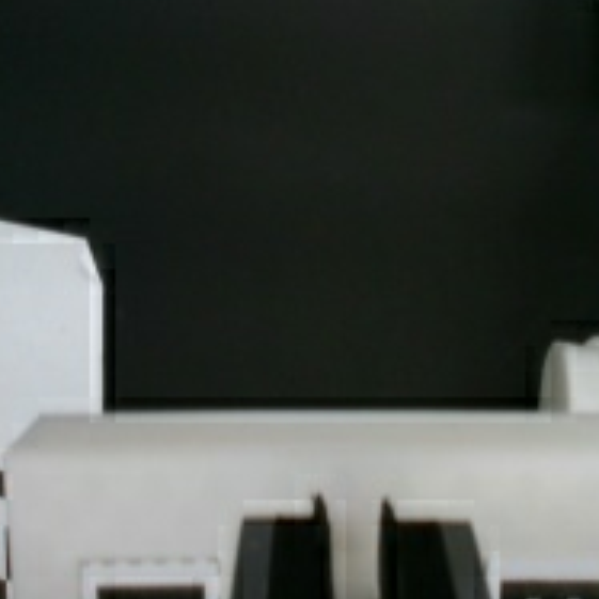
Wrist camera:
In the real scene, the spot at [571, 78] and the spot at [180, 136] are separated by twelve centimetres, point to point.
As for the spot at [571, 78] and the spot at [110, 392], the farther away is the spot at [110, 392].
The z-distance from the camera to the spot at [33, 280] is seventeen centimetres.
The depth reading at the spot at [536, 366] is fifteen centimetres.
